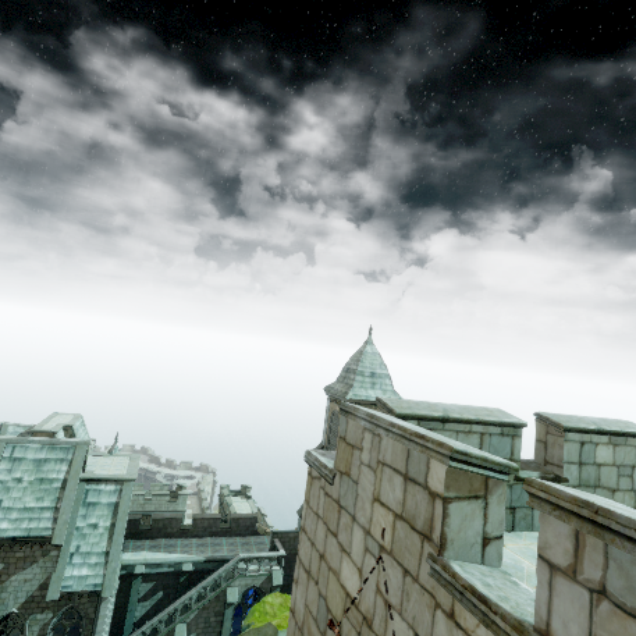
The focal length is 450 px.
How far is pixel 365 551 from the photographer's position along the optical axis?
468 cm

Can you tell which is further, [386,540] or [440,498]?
[386,540]

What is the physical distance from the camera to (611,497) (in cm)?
771

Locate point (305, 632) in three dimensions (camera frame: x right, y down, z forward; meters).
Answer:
(-0.12, 3.83, 5.83)

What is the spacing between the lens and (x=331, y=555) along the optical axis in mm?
5405

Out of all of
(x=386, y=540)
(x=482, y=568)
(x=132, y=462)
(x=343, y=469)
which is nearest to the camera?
(x=482, y=568)

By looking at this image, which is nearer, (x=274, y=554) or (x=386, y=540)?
(x=386, y=540)

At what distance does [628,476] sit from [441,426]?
13.4ft

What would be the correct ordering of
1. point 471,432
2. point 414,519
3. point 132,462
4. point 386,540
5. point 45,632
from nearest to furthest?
point 414,519 < point 386,540 < point 471,432 < point 45,632 < point 132,462

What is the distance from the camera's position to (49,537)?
1189 inches

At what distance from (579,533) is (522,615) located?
84cm

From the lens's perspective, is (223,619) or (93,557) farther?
(223,619)

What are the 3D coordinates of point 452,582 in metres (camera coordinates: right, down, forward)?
(0.99, 1.88, 3.31)

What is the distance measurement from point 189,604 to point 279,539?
25.5 feet

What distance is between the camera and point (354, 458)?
5.20 metres

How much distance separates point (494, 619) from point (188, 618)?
124ft

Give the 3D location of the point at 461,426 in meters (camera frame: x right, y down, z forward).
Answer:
(2.20, 1.63, 6.76)

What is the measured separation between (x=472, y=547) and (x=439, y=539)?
0.99 ft

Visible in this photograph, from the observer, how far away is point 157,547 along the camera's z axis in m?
37.6

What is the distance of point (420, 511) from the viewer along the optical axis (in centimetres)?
385

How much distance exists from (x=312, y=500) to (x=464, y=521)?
3.03 meters

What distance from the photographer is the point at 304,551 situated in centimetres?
627

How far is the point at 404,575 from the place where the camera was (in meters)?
3.96
